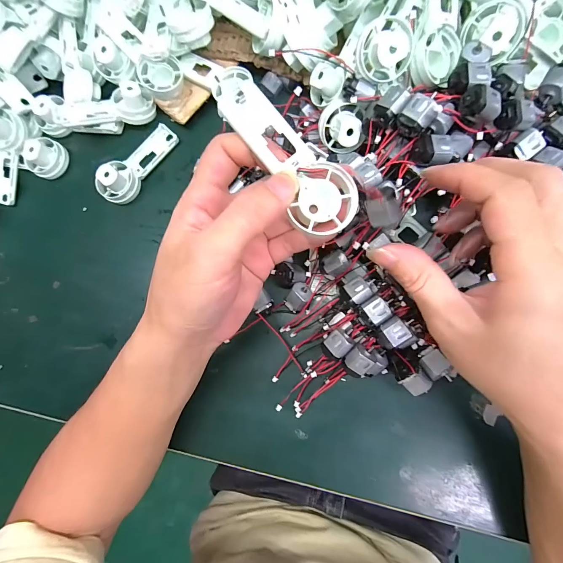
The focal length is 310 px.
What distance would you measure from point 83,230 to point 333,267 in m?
0.27

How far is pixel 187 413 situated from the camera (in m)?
0.27

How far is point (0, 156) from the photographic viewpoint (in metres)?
0.33

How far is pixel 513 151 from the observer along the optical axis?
223 millimetres

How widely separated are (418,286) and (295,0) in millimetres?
257

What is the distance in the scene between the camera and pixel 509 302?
0.469 ft

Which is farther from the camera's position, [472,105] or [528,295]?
[472,105]

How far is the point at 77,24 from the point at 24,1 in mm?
42

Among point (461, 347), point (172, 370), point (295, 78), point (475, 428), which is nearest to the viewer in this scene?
point (461, 347)

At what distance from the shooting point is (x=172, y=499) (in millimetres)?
975

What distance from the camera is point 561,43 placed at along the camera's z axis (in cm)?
24.5

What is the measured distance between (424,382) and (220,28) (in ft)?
1.22

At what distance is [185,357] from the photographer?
0.622ft

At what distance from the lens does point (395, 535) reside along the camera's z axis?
1.200 ft

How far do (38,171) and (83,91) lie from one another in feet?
0.31

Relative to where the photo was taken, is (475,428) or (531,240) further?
(475,428)

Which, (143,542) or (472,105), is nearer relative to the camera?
(472,105)

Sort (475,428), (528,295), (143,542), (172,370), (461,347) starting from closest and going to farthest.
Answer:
1. (528,295)
2. (461,347)
3. (172,370)
4. (475,428)
5. (143,542)

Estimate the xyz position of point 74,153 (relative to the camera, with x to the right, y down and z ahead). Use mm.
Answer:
(-224, -138, 337)

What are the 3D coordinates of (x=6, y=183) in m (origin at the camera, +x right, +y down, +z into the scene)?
(-0.294, -0.105, 0.334)

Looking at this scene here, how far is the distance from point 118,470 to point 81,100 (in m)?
0.34

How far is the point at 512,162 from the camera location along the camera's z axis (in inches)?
6.24

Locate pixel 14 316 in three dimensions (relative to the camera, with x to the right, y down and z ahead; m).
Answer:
(-0.275, 0.036, 0.321)
